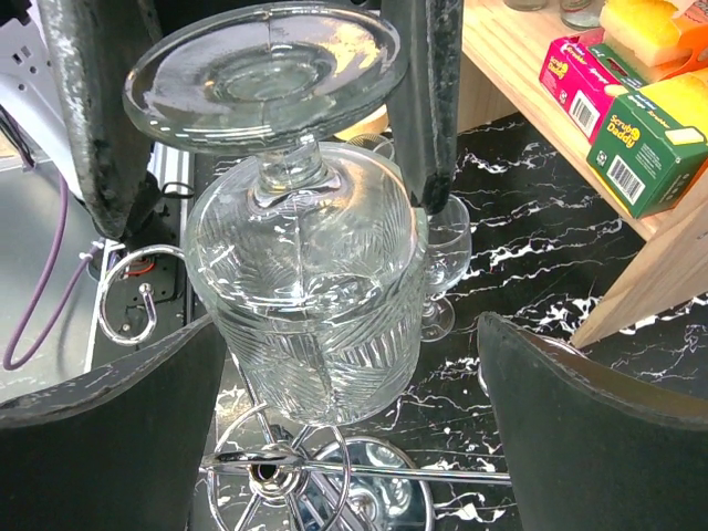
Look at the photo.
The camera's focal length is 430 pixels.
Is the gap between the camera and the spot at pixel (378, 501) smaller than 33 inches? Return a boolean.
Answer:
true
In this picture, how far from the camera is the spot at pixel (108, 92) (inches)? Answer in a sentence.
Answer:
The z-distance from the camera to the spot at pixel (108, 92) is 3.0 inches.
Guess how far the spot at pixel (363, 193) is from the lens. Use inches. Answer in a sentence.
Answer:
The z-distance from the camera to the spot at pixel (363, 193) is 4.3 inches.
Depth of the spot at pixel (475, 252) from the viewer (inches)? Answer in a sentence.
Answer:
The z-distance from the camera to the spot at pixel (475, 252) is 23.1 inches.
